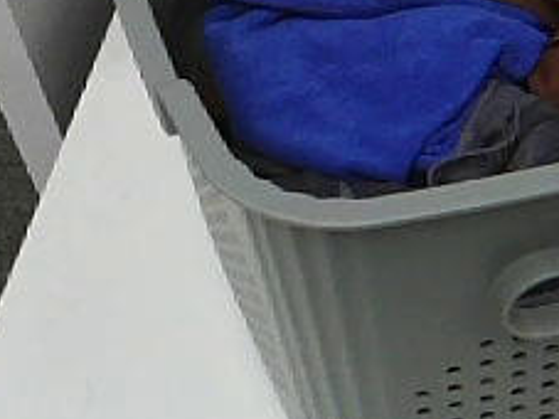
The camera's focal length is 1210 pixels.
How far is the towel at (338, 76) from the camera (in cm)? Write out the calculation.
Real span ≈ 13.8 cm
Opposite edges: (224, 98), (546, 37)
Apparent span = √((546 − 224)² + (98 − 37)²) = 328 px
Distance = focal length × real span ÷ apparent span = 1210 × 13.8 ÷ 328 = 50.9 cm
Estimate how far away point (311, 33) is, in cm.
51.8
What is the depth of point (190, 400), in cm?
50.4
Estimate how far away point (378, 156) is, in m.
0.487
